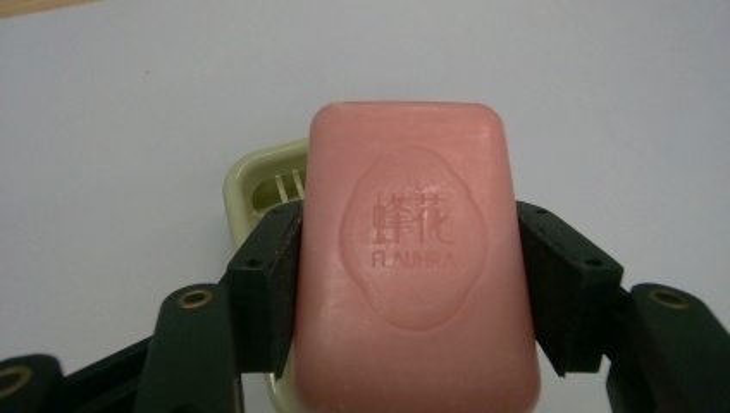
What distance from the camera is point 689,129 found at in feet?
0.767

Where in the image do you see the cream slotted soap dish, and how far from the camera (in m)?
(259, 184), 0.177 m

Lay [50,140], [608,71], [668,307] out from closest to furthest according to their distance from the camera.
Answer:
1. [668,307]
2. [50,140]
3. [608,71]

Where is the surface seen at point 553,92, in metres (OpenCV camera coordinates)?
(0.125, -0.076, 0.246)

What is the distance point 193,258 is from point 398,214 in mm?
141

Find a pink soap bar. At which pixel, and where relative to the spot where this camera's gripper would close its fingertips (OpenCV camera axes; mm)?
(415, 258), offset (0, 3, -40)

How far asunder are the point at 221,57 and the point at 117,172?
0.335 ft

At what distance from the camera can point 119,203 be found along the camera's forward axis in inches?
7.66

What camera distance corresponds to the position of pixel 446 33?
271 millimetres

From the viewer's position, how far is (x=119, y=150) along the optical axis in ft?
0.693

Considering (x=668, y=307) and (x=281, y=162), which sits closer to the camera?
(x=668, y=307)

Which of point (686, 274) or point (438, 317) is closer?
point (438, 317)

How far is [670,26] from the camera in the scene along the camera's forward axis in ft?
0.932

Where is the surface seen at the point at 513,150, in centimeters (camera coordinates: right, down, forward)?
(8.8, -3.3, 22.1)

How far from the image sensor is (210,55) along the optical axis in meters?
0.251

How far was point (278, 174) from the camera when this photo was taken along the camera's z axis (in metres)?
0.180

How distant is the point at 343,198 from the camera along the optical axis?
0.078 meters

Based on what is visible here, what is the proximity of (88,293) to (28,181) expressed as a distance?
80 mm

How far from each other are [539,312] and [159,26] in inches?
11.88
